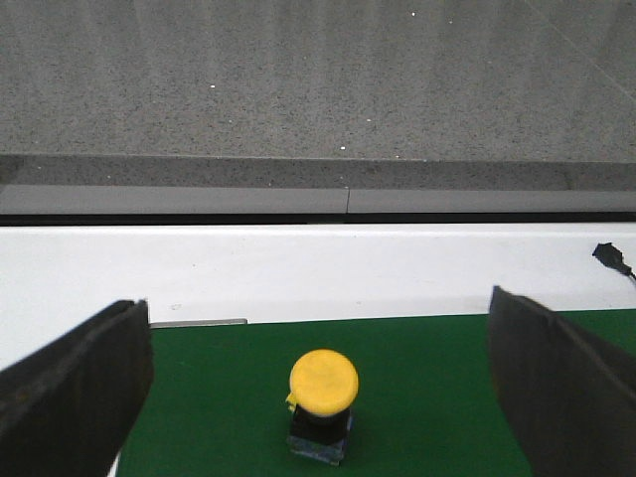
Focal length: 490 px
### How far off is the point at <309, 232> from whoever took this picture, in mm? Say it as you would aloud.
five hundred sixty-six millimetres

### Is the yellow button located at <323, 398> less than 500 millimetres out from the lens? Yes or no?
yes

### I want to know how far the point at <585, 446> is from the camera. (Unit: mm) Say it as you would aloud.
seventy-three millimetres

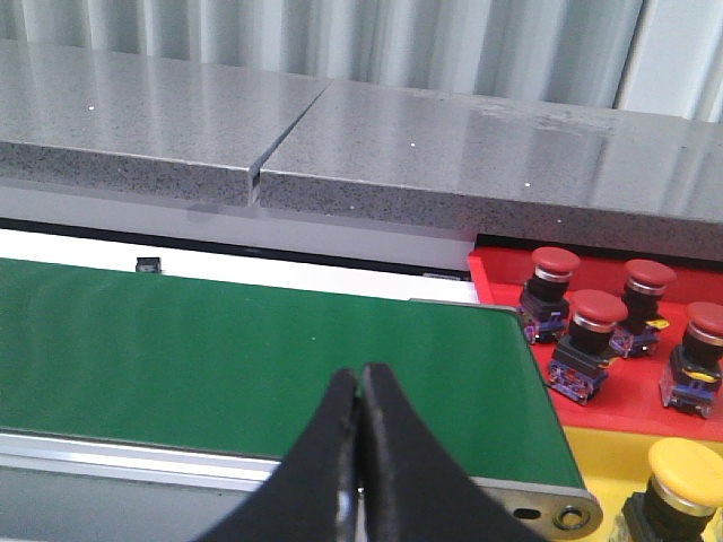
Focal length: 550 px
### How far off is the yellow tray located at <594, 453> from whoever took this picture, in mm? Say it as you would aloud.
three hundred thirty-nine millimetres

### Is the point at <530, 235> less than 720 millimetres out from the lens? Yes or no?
yes

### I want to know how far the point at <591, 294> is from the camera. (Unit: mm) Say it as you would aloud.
three hundred ninety-five millimetres

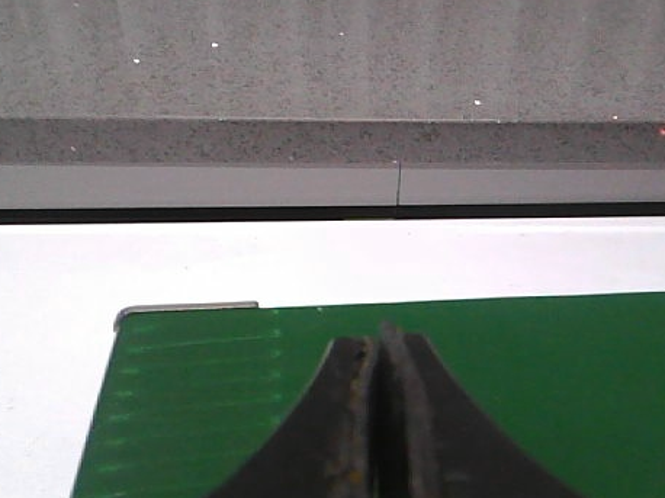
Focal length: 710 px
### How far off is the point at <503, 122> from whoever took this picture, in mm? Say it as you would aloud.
five hundred fifty-six millimetres

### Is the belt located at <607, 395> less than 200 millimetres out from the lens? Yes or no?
no

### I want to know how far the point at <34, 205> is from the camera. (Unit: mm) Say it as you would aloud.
six hundred seven millimetres

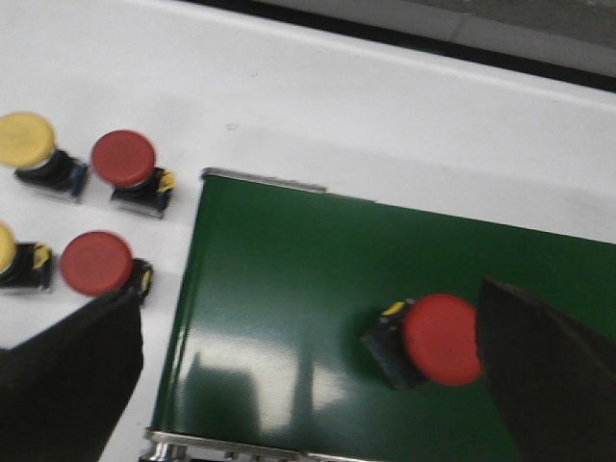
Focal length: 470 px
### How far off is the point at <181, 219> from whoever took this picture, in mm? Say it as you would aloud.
three hundred forty-eight millimetres

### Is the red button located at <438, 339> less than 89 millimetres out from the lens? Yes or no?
no

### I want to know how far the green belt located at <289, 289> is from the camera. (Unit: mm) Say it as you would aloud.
two hundred seventy-seven millimetres

